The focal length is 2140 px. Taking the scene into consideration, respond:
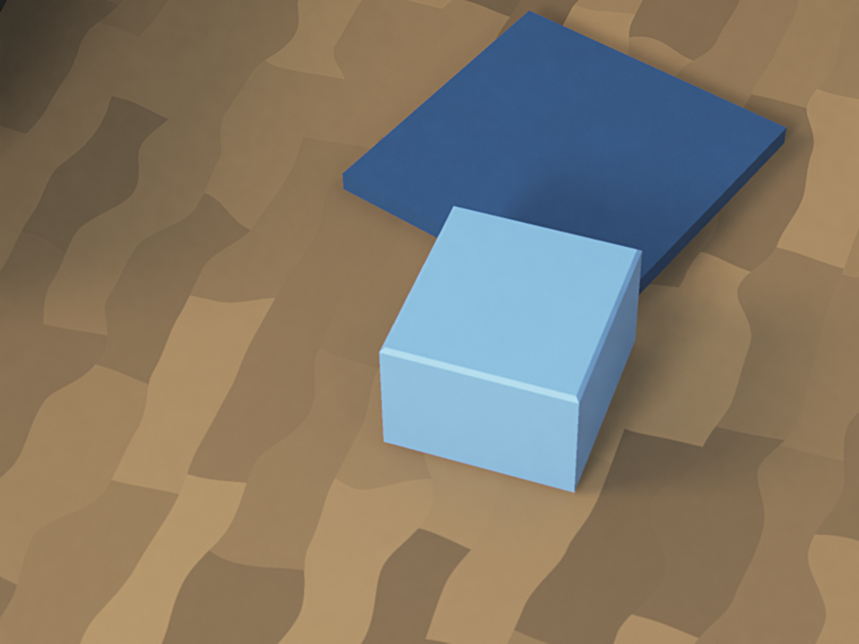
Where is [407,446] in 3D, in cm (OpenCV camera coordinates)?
(-0.5, 3.1, 53.6)

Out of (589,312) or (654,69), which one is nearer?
(589,312)

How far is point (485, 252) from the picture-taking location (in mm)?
535

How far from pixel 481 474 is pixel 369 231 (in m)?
0.09

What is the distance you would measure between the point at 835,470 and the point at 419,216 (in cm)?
13.5

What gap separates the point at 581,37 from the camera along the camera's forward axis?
638mm

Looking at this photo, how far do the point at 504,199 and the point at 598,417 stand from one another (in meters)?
0.08

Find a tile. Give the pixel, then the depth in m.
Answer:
(568,147), 0.605 m

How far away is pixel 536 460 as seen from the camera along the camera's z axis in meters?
0.52

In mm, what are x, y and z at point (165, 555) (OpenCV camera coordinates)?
(-64, 56, 516)

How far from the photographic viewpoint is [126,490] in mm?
530

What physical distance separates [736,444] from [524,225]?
76mm

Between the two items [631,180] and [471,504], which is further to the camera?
[631,180]

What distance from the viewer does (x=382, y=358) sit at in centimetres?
51.5

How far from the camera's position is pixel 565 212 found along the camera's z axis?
23.11 inches

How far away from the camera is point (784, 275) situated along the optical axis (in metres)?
0.58

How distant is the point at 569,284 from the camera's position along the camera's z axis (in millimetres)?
527
